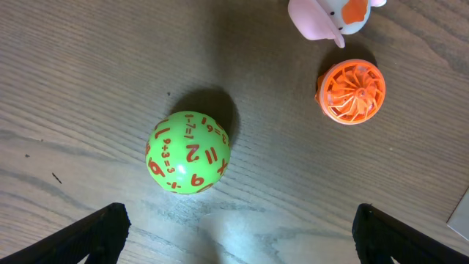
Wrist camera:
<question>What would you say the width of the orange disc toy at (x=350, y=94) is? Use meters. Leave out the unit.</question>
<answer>0.052</answer>
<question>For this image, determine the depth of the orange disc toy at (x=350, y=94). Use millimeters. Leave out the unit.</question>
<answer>186</answer>
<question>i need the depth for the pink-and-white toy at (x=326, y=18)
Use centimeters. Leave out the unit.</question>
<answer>16.1</answer>
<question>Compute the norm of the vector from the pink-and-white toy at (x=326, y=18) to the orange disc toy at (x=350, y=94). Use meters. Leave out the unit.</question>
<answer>0.061</answer>
